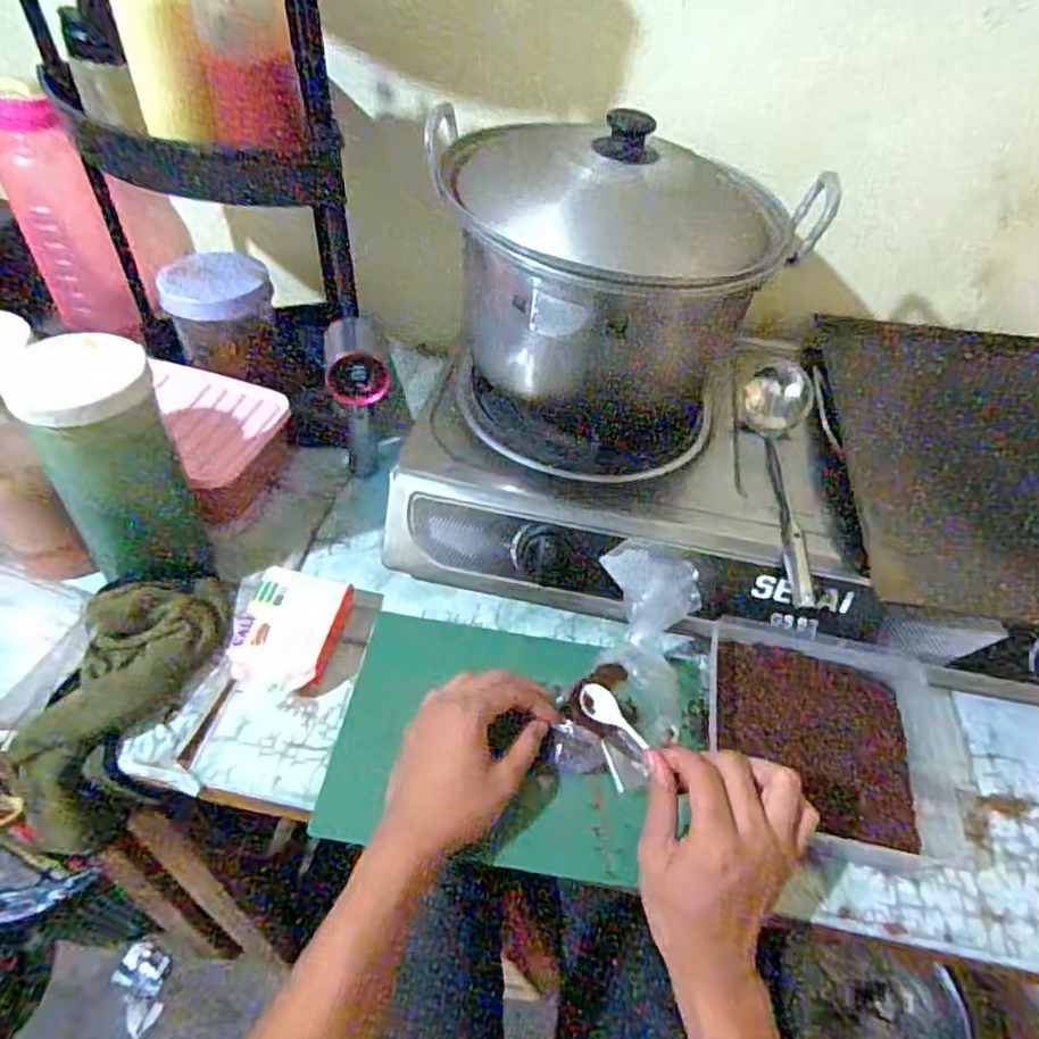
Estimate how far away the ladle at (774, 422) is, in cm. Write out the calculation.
Edge pixels: (791, 360), (794, 607)
Real size ~ 21.1 cm
Size in pixels = sqrt((794 - 791)**2 + (607 - 360)**2) = 247 px
Focal length ~ 680 px
Depth = focal length * real size / size in pixels = 680 * 21.1 / 247 = 58.1 cm
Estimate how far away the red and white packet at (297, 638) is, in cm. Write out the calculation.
Edge pixels: (302, 572), (272, 690)
Real size ~ 9.9 cm
Size in pixels = sqrt((302 - 272)**2 + (690 - 572)**2) = 122 px
Depth = focal length * real size / size in pixels = 680 * 9.9 / 122 = 55.2 cm
